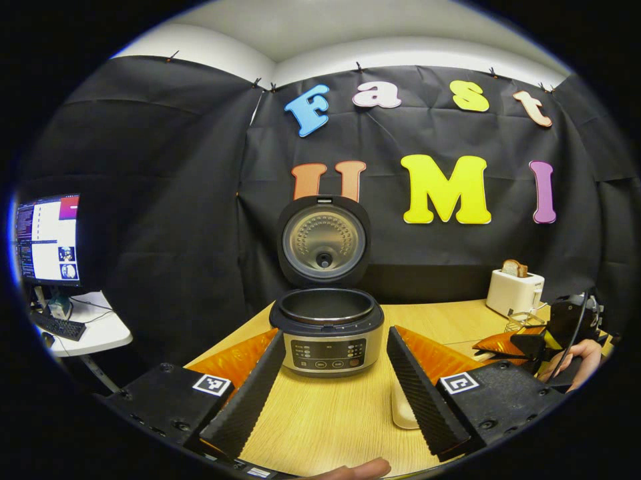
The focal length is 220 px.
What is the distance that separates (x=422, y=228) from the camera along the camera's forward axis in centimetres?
66.5

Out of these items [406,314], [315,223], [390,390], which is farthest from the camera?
[406,314]

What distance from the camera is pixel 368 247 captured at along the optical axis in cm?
46.9

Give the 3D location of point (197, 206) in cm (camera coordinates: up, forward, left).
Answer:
(15.8, 76.5, 51.4)

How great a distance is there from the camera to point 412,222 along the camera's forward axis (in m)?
0.68

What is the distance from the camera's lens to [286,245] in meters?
0.48

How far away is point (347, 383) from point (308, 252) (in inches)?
13.19

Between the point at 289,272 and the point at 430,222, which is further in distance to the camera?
the point at 430,222

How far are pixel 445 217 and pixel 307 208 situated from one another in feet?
1.59

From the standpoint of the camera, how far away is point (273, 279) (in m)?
0.91

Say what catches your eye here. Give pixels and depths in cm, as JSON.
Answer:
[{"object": "rice cooker", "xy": [326, 330], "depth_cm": 29.2}]

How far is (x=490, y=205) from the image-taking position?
21.41 inches

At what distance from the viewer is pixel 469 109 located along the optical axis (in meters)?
0.52

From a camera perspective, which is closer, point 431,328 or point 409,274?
point 431,328

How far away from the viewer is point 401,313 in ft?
2.03

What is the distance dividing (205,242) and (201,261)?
92 millimetres

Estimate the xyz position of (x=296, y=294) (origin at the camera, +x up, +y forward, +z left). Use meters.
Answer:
(-0.134, 0.446, 0.055)

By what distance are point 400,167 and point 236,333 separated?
2.641ft
